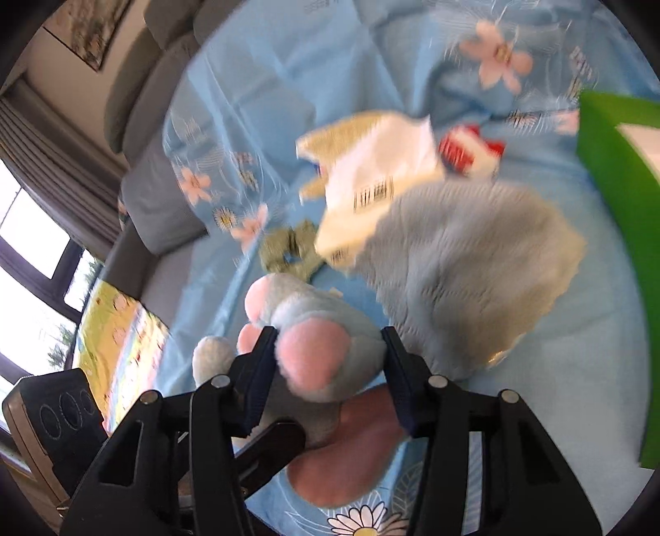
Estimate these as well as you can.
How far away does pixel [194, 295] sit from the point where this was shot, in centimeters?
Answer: 43.9
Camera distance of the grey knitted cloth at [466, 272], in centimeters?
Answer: 13.9
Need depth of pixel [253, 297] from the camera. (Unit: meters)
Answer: 0.139
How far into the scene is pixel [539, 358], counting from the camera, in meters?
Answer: 0.110
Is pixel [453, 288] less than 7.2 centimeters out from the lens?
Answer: No.
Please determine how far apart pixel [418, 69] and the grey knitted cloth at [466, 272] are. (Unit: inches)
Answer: 9.6
